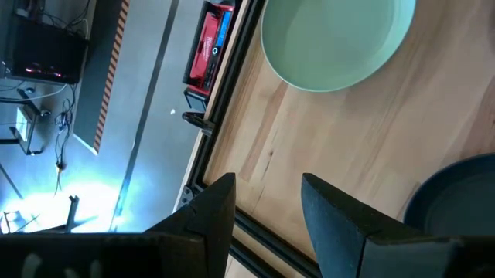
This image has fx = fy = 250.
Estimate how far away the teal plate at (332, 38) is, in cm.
33.7
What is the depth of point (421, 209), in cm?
28.5
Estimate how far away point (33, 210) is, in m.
3.21
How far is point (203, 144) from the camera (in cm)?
47.1
